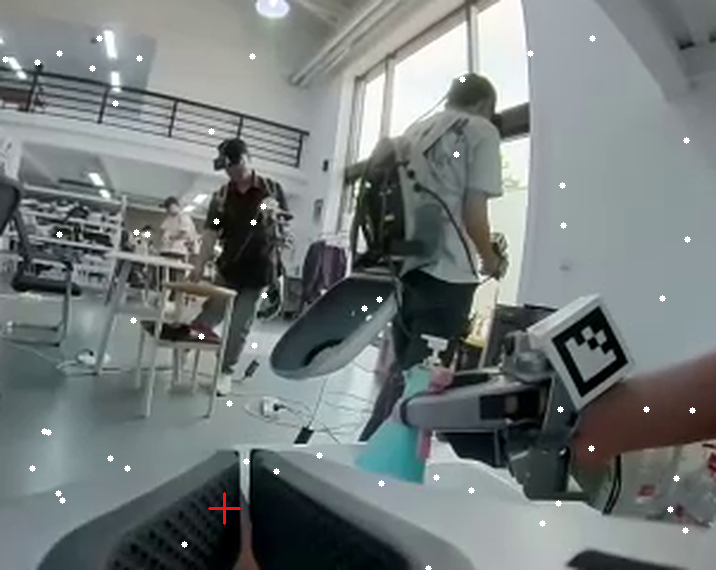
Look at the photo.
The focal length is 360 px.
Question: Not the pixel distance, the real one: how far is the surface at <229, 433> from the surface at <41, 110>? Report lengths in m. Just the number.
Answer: 6.90

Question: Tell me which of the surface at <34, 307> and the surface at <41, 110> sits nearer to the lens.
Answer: surface at <34, 307>

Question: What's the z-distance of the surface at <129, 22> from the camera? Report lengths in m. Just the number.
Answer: 4.77

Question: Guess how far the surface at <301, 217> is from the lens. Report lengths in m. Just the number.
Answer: 6.81

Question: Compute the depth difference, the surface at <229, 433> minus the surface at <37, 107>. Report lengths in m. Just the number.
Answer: -2.69

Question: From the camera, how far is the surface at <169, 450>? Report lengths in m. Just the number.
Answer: 1.32

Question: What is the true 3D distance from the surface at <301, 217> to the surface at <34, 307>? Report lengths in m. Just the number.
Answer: 4.89

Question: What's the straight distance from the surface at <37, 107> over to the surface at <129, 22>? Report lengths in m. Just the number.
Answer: 2.39

